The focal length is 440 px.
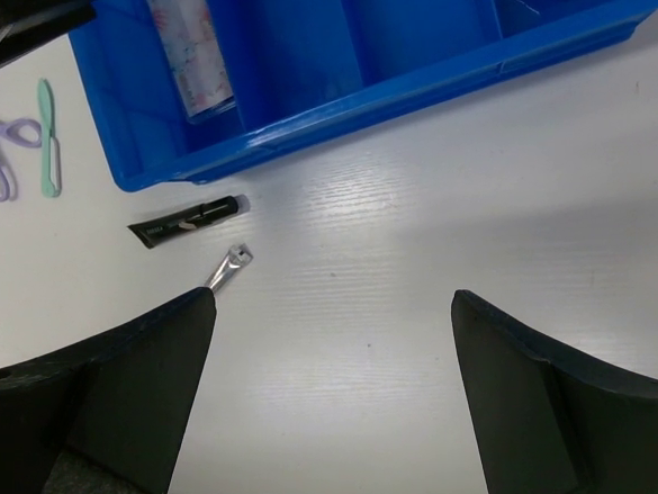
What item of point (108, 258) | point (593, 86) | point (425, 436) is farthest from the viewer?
point (108, 258)

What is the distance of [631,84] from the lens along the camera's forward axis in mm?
274

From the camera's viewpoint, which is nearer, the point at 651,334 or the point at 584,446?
the point at 584,446

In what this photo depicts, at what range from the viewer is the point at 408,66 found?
1.010 ft

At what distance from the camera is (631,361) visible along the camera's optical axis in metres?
0.295

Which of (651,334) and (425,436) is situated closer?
(651,334)

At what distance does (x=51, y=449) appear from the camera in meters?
0.072

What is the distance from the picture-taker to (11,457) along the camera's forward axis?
0.064 m

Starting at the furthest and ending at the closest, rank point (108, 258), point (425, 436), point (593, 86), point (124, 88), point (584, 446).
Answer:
point (108, 258), point (425, 436), point (124, 88), point (593, 86), point (584, 446)

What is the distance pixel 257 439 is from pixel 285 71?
1.017ft

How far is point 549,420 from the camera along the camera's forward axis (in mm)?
75

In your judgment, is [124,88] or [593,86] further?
[124,88]

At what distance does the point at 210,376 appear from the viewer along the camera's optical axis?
0.396 m

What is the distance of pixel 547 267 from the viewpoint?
0.303 meters

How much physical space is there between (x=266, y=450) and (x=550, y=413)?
363 millimetres

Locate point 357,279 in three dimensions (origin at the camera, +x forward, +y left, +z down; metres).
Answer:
(0.345, -0.022, 0.025)

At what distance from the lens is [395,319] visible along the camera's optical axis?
1.118ft

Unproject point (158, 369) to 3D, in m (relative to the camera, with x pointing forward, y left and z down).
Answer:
(0.109, 0.042, 0.030)

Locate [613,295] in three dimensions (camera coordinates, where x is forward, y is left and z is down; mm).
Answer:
(293, -196, 33)

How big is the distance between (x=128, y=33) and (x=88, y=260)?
206 millimetres

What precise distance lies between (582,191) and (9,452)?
32.1 cm

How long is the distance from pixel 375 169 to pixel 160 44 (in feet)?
0.655

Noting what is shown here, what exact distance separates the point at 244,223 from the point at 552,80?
0.251 m
